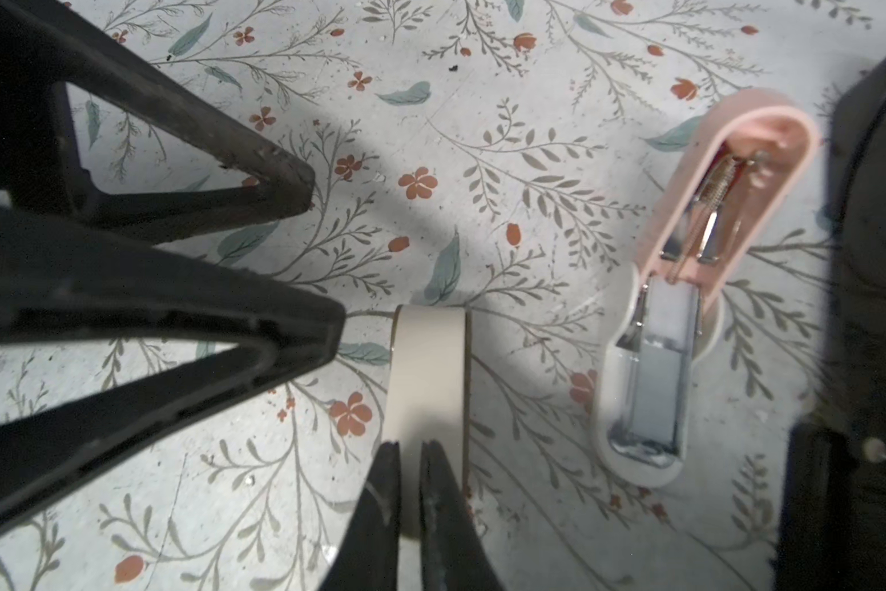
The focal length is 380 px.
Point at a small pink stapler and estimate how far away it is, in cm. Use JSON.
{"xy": [756, 140], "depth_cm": 9.7}
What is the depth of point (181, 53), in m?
0.23
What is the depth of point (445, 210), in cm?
17.1
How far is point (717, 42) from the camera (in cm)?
18.4
